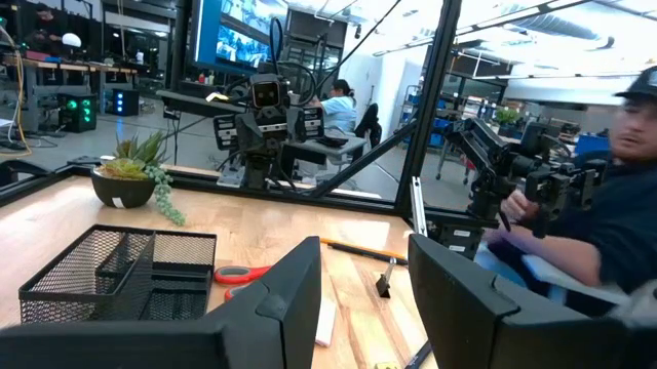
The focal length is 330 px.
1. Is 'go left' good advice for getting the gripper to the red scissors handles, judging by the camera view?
Yes.
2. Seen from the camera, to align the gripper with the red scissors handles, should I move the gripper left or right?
Left.
